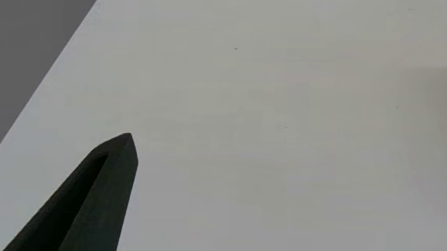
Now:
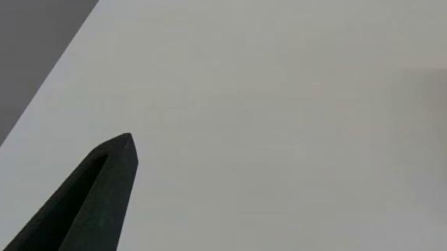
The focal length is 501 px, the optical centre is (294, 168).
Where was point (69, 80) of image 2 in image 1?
[68, 79]
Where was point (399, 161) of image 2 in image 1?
[400, 161]
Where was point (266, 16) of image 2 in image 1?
[266, 14]
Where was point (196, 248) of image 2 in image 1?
[195, 248]
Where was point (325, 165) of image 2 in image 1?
[326, 165]
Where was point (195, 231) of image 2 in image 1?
[194, 231]
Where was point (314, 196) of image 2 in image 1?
[314, 196]
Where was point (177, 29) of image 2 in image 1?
[176, 28]
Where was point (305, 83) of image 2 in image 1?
[306, 82]
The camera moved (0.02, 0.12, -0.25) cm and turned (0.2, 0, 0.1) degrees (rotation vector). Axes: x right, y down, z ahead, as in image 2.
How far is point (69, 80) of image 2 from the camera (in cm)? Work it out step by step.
In image 1: (68, 79)
Lens distortion: small
With the camera's turn undone = (68, 79) rotated by (-0.2, 0, -0.1) degrees = (68, 81)
Disparity in x = 68 - 69 = -1 px, too small to triangulate
Depth ≈ 47.1 cm
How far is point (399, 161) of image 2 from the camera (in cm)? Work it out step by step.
In image 1: (400, 161)
Lens distortion: small
With the camera's turn undone = (400, 161) rotated by (-0.2, 0, -0.1) degrees = (400, 163)
Disparity in y = 163 - 161 = 2 px, too small to triangulate
Depth ≈ 40.6 cm
